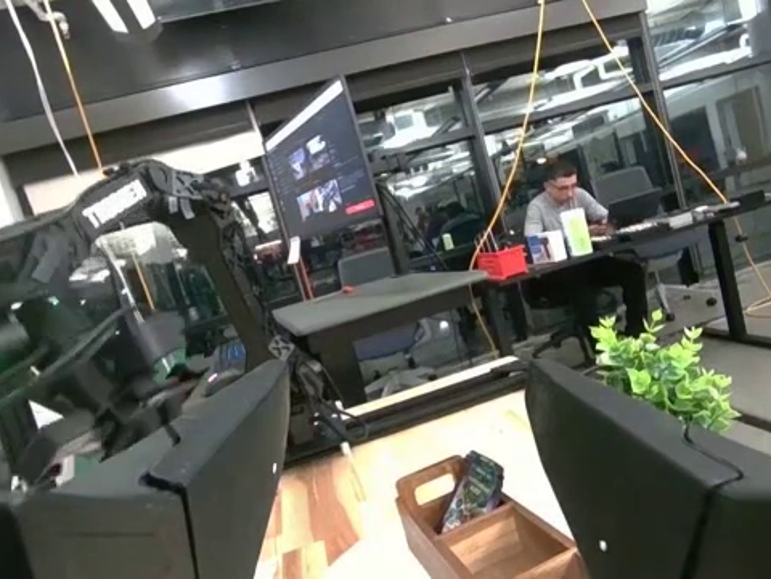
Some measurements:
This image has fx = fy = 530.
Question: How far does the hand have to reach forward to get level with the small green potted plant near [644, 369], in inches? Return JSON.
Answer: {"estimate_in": 9}

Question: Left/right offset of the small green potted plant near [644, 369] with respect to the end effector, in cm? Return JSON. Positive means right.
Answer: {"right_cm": 18}

